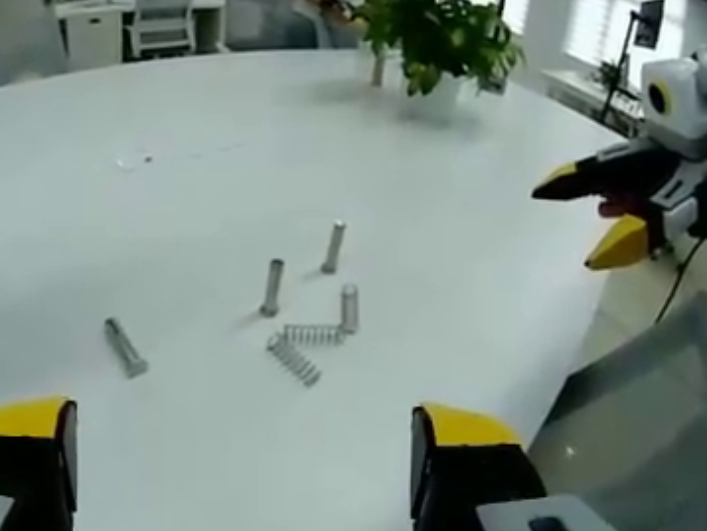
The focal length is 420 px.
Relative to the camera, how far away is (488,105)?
1.236 meters

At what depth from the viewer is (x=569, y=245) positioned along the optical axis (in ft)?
2.000

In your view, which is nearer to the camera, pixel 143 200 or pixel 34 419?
pixel 34 419

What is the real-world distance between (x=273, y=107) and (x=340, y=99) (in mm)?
200

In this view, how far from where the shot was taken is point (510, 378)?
374 mm

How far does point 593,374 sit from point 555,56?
558.3cm

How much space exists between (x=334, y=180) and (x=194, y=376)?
37.8cm

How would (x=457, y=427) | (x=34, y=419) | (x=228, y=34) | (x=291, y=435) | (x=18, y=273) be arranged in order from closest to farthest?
1. (x=34, y=419)
2. (x=457, y=427)
3. (x=291, y=435)
4. (x=18, y=273)
5. (x=228, y=34)

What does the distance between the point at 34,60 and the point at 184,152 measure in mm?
890

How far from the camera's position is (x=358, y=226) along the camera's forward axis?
517 mm

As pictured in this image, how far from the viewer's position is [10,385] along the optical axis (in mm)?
231

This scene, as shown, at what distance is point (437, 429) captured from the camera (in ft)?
0.320

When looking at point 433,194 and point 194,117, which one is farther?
point 194,117

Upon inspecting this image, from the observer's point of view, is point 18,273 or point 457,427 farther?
point 18,273

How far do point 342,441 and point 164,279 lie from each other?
0.223 meters

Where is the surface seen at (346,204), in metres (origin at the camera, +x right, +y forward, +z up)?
(-0.009, 0.550, 0.081)

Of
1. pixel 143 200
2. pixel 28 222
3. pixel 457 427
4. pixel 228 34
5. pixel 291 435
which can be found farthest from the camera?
pixel 228 34

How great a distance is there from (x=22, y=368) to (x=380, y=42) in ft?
3.219

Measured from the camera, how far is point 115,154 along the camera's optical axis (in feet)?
1.738

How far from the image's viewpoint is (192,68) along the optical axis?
0.974 m

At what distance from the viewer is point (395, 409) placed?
12.70 inches

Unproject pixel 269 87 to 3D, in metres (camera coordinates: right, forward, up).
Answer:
(-0.187, 0.910, 0.420)

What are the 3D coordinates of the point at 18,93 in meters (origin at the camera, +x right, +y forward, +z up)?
(-0.750, 0.665, 0.388)
